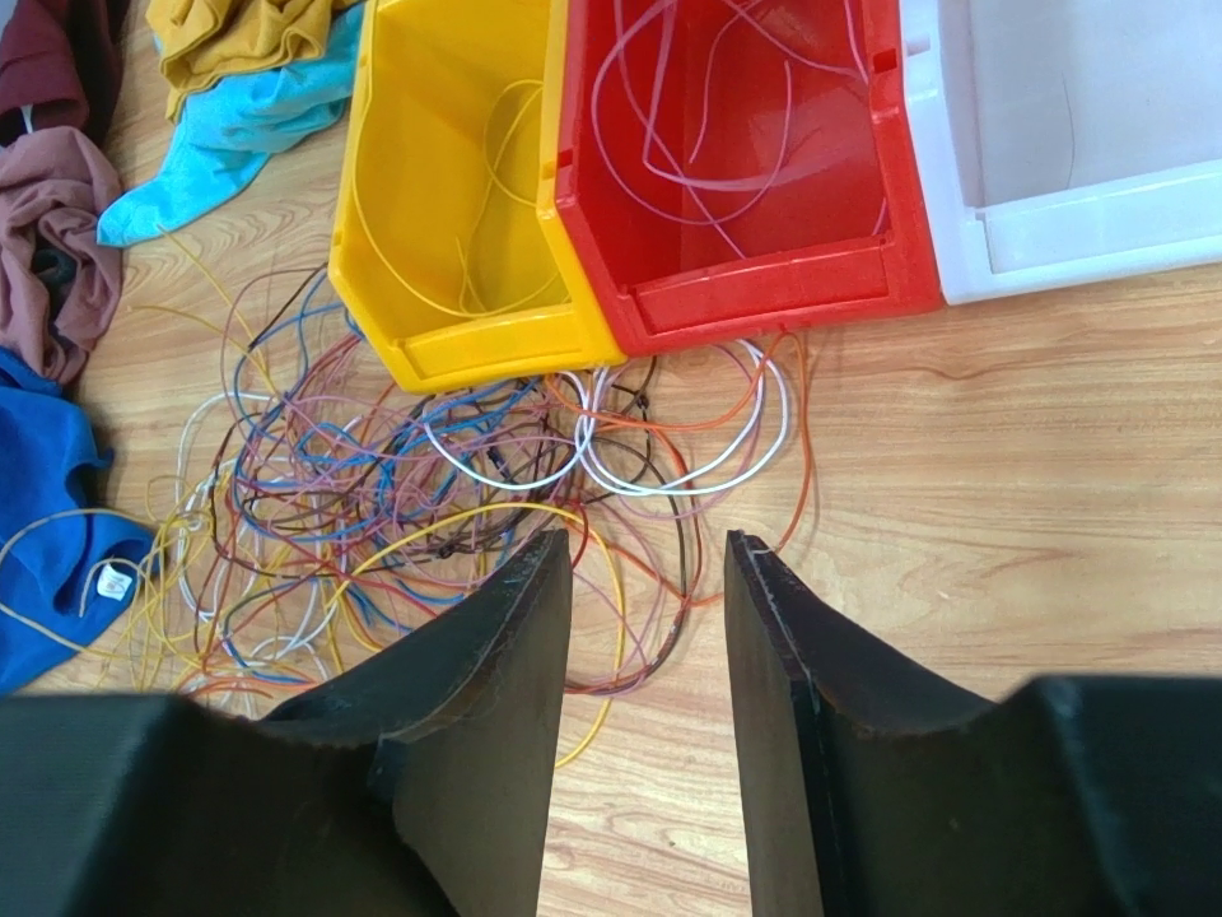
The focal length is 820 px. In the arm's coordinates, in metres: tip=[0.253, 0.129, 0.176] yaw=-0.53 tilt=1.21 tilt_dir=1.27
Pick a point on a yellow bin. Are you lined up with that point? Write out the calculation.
Yellow bin: at (479, 313)
Going straight down, the gripper lands at: (887, 609)
Gap right in the image ≈ -0.162 m
Gap up in the image ≈ 0.136 m
Image right, in the arm's axes = (cos(yaw), sin(yaw)) = (cos(-0.53), sin(-0.53)) = (0.863, -0.506)
Image up, in the arm's axes = (-sin(yaw), cos(yaw)) = (0.506, 0.863)
Move = gap right · image right + gap up · image up = -0.162 · (0.863, -0.506) + 0.136 · (0.506, 0.863) = (-0.071, 0.199) m
New position = tip + move = (0.253, 0.129) + (-0.071, 0.199) = (0.182, 0.328) m
Length of the move = √((-0.071)² + 0.199²) = 0.211 m
Lined up (within 0.02 m)? 0.211 ≥ 0.02, so no
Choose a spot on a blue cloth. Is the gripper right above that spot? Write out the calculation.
Blue cloth: at (264, 110)
Going straight down, the gripper lands at: (887, 609)
Gap right in the image ≈ -0.316 m
Gap up in the image ≈ 0.291 m
Image right, in the arm's axes = (cos(yaw), sin(yaw)) = (cos(-0.53), sin(-0.53)) = (0.863, -0.506)
Image up, in the arm's axes = (-sin(yaw), cos(yaw)) = (0.506, 0.863)
Move = gap right · image right + gap up · image up = -0.316 · (0.863, -0.506) + 0.291 · (0.506, 0.863) = (-0.125, 0.411) m
New position = tip + move = (0.253, 0.129) + (-0.125, 0.411) = (0.128, 0.540) m
Length of the move = √((-0.125)² + 0.411²) = 0.430 m
Lined up (within 0.02 m)? 0.430 ≥ 0.02, so no
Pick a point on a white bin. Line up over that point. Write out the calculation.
White bin: at (1151, 135)
Going straight down, the gripper lands at: (887, 609)
Gap right in the image ≈ 0.101 m
Gap up in the image ≈ 0.148 m
Image right, in the arm's axes = (cos(yaw), sin(yaw)) = (cos(-0.53), sin(-0.53)) = (0.863, -0.506)
Image up, in the arm's axes = (-sin(yaw), cos(yaw)) = (0.506, 0.863)
Move = gap right · image right + gap up · image up = 0.101 · (0.863, -0.506) + 0.148 · (0.506, 0.863) = (0.162, 0.077) m
New position = tip + move = (0.253, 0.129) + (0.162, 0.077) = (0.415, 0.206) m
Length of the move = √(0.162² + 0.077²) = 0.179 m
Lined up before moving (within 0.02 m)? 0.179 ≥ 0.02, so no
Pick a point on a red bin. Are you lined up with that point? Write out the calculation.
Red bin: at (738, 189)
Going straight down, the gripper lands at: (887, 609)
Gap right in the image ≈ -0.045 m
Gap up in the image ≈ 0.176 m
Image right, in the arm's axes = (cos(yaw), sin(yaw)) = (cos(-0.53), sin(-0.53)) = (0.863, -0.506)
Image up, in the arm's axes = (-sin(yaw), cos(yaw)) = (0.506, 0.863)
Move = gap right · image right + gap up · image up = -0.045 · (0.863, -0.506) + 0.176 · (0.506, 0.863) = (0.050, 0.175) m
New position = tip + move = (0.253, 0.129) + (0.050, 0.175) = (0.303, 0.304) m
Length of the move = √(0.050² + 0.175²) = 0.182 m
Lined up (within 0.02 m)? 0.182 ≥ 0.02, so no
